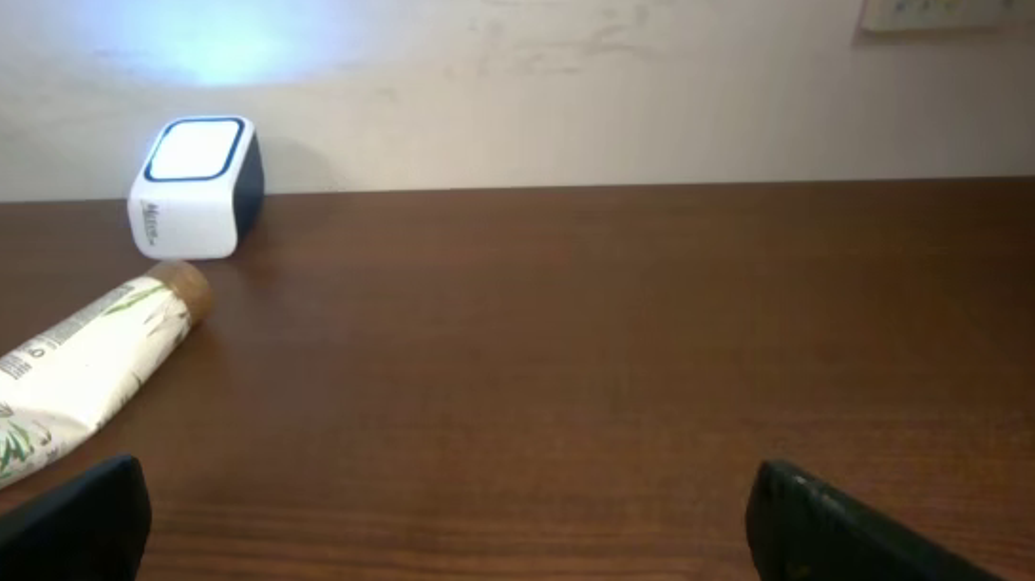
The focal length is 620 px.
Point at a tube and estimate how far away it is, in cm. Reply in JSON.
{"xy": [14, 418], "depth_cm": 31.0}
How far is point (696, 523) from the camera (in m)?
0.279
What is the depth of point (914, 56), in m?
0.551
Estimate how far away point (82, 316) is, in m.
0.372
